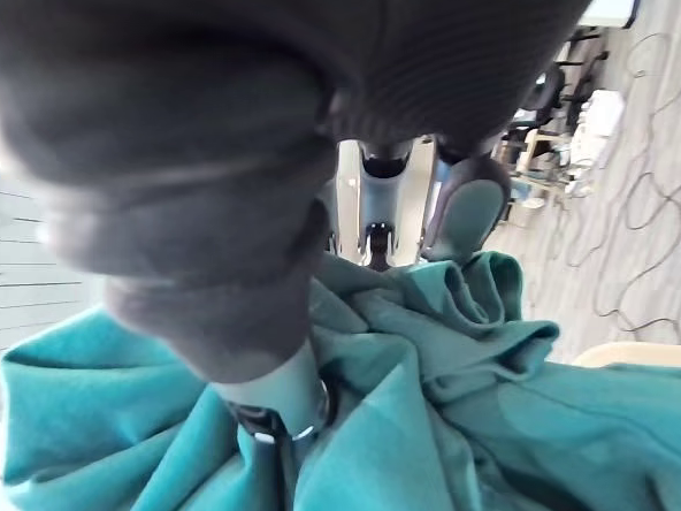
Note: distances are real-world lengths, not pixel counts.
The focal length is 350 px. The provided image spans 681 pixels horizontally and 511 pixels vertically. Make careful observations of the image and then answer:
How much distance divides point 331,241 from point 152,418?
0.073m

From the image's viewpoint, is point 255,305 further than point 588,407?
No

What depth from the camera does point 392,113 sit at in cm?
7.0

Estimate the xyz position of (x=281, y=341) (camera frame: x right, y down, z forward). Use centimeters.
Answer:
(-1.2, 1.8, 7.1)

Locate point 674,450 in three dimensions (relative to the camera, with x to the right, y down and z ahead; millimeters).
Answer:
(84, 49, 83)

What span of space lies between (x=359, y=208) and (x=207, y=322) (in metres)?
0.086

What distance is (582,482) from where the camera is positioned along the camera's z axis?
88mm

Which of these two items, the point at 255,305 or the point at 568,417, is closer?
the point at 255,305

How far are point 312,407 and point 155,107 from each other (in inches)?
2.69

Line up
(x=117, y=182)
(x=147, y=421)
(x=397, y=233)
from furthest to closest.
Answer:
(x=397, y=233) → (x=147, y=421) → (x=117, y=182)

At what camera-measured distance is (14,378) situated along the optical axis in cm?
8.7

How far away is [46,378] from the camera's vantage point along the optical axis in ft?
0.286

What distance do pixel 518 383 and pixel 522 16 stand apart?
8.6 centimetres

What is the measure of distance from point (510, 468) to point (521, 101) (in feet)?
0.297

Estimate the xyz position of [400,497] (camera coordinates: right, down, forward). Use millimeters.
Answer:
(13, 51, 72)

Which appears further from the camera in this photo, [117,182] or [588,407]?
[588,407]

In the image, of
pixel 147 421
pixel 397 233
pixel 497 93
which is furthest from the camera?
pixel 397 233

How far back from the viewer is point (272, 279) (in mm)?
62

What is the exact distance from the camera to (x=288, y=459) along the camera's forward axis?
0.263ft

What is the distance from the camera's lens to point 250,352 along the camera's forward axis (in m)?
0.068

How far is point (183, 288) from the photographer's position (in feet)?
0.185

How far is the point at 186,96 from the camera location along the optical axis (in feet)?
0.139

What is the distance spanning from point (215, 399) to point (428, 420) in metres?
0.052
